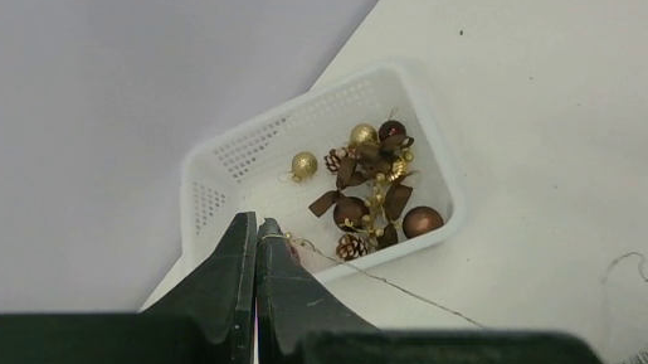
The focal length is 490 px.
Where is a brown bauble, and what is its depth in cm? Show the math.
Pixel: (423, 219)
Endpoints: (403, 228), (438, 213)
Span in the image = sqrt((438 - 403)**2 + (228 - 213)**2) = 38 px
Real span ~ 4.3 cm
Depth = focal length * real span / span in the image = 490 * 4.3 / 38 = 55.4 cm
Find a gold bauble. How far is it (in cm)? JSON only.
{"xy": [305, 163], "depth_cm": 71.8}
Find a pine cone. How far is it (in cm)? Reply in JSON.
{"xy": [352, 247], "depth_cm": 61.4}
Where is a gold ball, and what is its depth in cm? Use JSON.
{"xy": [364, 134], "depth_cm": 68.0}
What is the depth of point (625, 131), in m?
0.56
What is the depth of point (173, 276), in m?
0.79
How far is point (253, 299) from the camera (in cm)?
8.7
